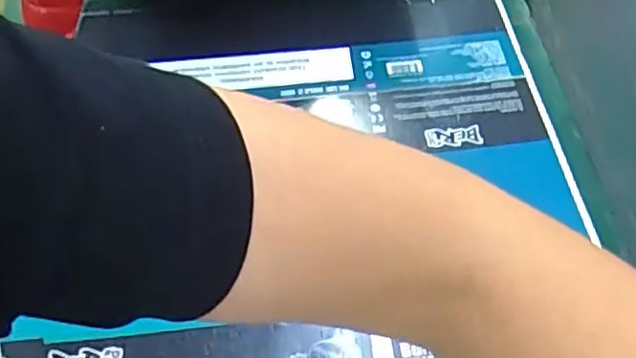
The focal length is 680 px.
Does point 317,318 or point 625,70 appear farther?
point 625,70

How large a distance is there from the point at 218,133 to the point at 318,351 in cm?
23.6

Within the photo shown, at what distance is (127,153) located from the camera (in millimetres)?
179

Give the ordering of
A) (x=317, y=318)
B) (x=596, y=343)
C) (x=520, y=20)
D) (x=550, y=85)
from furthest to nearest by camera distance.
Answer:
(x=520, y=20) → (x=550, y=85) → (x=317, y=318) → (x=596, y=343)

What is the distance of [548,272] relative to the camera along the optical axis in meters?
0.221

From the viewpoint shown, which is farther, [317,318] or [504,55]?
[504,55]

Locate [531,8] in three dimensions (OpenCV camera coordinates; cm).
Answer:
(19.0, -15.2, 58.9)

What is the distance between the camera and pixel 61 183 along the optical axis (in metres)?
0.173

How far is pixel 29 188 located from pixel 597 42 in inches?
19.69

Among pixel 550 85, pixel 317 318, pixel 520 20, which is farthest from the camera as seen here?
pixel 520 20

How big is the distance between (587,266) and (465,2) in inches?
16.54

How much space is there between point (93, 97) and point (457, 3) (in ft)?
1.570

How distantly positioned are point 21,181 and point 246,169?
56mm

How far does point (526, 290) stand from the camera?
0.223 m

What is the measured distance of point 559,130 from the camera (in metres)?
0.492

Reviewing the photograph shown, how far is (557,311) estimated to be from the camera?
22.1cm

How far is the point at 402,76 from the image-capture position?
54.5cm

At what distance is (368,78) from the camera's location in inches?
22.01

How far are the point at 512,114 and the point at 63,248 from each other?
0.393 metres

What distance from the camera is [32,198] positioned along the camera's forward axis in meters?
0.172

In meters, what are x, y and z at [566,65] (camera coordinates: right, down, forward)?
(0.203, -0.093, 0.536)

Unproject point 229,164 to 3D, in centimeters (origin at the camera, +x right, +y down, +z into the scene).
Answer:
(-2.4, -0.4, 19.4)

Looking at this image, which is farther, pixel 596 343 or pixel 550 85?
pixel 550 85
